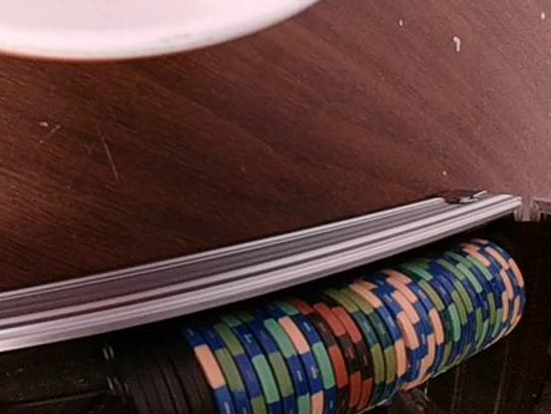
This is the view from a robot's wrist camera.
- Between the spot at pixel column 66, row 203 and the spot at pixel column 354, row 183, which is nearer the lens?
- The spot at pixel column 66, row 203
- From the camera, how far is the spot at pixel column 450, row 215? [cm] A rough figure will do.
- About 12 centimeters
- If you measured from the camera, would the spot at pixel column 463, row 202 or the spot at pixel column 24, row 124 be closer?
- The spot at pixel column 24, row 124
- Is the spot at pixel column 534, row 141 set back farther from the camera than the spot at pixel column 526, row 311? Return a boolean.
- True
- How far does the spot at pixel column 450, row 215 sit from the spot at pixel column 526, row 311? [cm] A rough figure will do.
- About 5 centimeters
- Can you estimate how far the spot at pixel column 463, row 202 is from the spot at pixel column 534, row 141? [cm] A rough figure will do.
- About 9 centimeters
